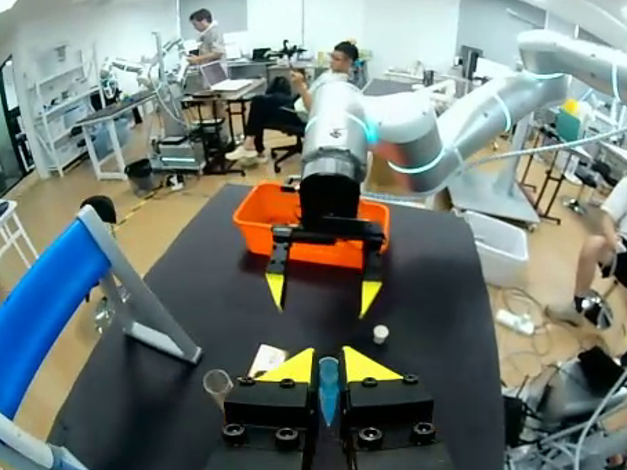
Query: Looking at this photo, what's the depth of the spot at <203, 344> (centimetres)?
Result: Somewhere near 43 centimetres.
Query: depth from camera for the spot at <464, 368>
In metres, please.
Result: Looks like 0.39 metres.
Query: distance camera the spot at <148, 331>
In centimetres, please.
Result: Depth: 43 centimetres.
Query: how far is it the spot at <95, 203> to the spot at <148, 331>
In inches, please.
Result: It comes to 44 inches.
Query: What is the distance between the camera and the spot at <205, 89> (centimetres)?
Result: About 228 centimetres from the camera.
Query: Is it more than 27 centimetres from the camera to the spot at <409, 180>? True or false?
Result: true
